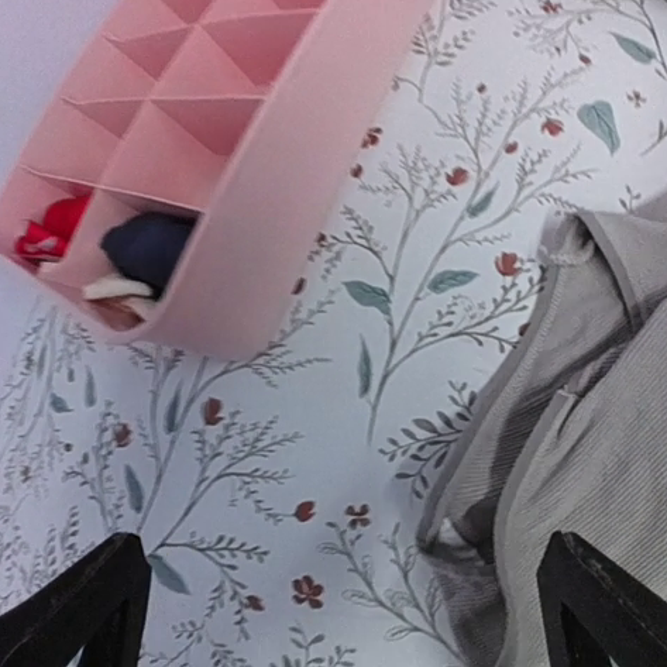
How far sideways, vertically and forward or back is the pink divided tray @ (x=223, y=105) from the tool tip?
6.0 cm to the left / 9.1 cm up / 17.9 cm forward
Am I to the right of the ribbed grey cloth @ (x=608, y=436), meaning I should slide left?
Nope
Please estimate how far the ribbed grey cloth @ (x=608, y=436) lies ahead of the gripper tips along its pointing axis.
6.7 cm
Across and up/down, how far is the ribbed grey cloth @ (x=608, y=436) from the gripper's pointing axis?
10.2 cm to the right / 2.3 cm down
